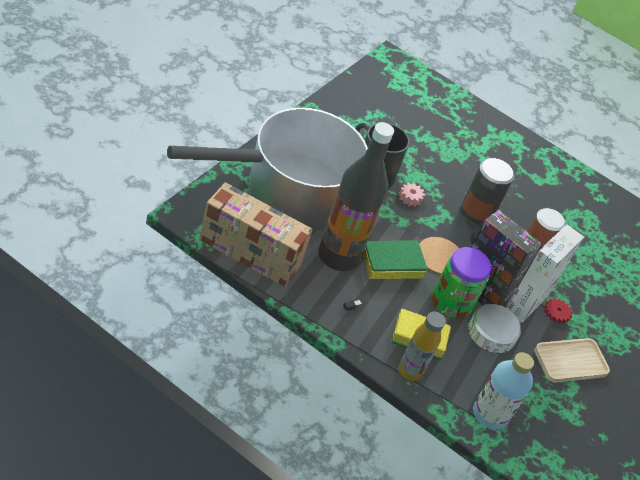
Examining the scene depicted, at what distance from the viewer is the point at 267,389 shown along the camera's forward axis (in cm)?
236.7

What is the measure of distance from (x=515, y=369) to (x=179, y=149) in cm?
64.4

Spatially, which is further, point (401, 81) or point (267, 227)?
point (401, 81)

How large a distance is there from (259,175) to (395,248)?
0.890ft

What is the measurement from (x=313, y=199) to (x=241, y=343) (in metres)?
0.75

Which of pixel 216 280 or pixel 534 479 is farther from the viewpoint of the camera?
pixel 216 280

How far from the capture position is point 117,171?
2.72 m

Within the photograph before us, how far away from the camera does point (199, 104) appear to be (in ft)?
9.72

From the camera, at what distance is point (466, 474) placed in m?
2.33

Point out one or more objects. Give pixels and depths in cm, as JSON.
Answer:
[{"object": "pot", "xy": [298, 156], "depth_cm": 195.9}, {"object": "jar", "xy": [461, 282], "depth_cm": 171.3}]

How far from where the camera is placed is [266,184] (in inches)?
70.81

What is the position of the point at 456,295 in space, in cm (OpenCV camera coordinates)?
(22.9, 9.3, 173.4)

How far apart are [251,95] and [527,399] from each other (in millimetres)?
1600

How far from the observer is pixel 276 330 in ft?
8.15

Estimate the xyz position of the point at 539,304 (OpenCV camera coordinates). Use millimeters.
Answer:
(391, 115, 1841)

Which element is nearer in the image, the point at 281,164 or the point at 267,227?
the point at 267,227

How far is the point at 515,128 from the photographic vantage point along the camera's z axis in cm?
217.6

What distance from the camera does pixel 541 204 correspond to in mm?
2033
